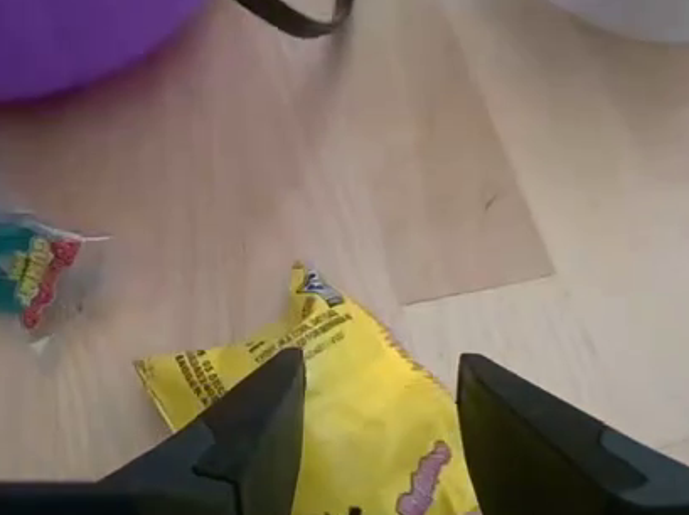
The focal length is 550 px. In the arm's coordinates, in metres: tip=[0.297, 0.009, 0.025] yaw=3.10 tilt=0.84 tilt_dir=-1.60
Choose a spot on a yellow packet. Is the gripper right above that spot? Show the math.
Yellow packet: at (341, 401)
Going straight down, the gripper lands at: (381, 399)
Offset right in the image ≈ -0.010 m
Offset up in the image ≈ 0.000 m
Image right, in the arm's axes = (cos(yaw), sin(yaw)) = (cos(3.10), sin(3.10)) = (-0.999, 0.042)
Image up, in the arm's axes = (-sin(yaw), cos(yaw)) = (-0.042, -0.999)
Move = offset right * image right + offset up * image up = -0.010 * (-0.999, 0.042) + 0.000 * (-0.042, -0.999) = (0.010, 0.000) m
Target = tip + move = (0.297, 0.009) + (0.010, 0.000) = (0.307, 0.009) m
Length of the move = sqrt(0.010^2 + 0.000^2) = 0.010 m
Lined up (within 0.02 m)? 0.010 < 0.02, so yes
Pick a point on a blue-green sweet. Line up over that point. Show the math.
Blue-green sweet: at (5, 261)
Going straight down, the gripper lands at: (381, 399)
Offset right in the image ≈ -0.098 m
Offset up in the image ≈ 0.035 m
Image right, in the arm's axes = (cos(yaw), sin(yaw)) = (cos(3.10), sin(3.10)) = (-0.999, 0.042)
Image up, in the arm's axes = (-sin(yaw), cos(yaw)) = (-0.042, -0.999)
Move = offset right * image right + offset up * image up = -0.098 * (-0.999, 0.042) + 0.035 * (-0.042, -0.999) = (0.096, -0.039) m
Target = tip + move = (0.297, 0.009) + (0.096, -0.039) = (0.393, -0.030) m
Length of the move = sqrt(0.096^2 + (-0.039)^2) = 0.104 m
Already lined up (within 0.02 m)? 0.104 >= 0.02, so no
